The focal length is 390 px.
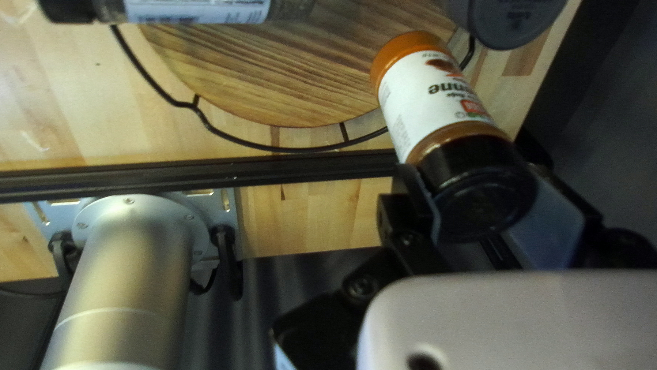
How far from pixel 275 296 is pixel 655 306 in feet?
2.311

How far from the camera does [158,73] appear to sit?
28.9cm

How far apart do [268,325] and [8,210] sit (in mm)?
465

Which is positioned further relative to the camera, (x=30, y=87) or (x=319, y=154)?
(x=319, y=154)

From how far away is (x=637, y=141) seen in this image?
431 millimetres

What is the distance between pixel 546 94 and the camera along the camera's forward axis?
51.4 centimetres

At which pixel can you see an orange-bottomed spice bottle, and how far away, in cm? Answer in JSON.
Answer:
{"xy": [438, 103], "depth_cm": 16.0}

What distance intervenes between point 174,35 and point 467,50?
0.722 ft

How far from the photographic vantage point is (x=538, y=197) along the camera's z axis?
5.58 inches

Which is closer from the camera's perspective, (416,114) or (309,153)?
(416,114)

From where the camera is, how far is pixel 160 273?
0.320 m

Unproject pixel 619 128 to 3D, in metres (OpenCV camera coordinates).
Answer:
(0.334, -0.065, 0.449)

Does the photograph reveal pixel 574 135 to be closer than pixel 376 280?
No

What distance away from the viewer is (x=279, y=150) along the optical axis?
0.330 metres

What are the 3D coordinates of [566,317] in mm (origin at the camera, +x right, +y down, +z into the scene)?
(43, 24, 71)

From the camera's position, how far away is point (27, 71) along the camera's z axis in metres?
0.272

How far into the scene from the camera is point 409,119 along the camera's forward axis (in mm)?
166

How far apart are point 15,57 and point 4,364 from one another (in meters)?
0.768
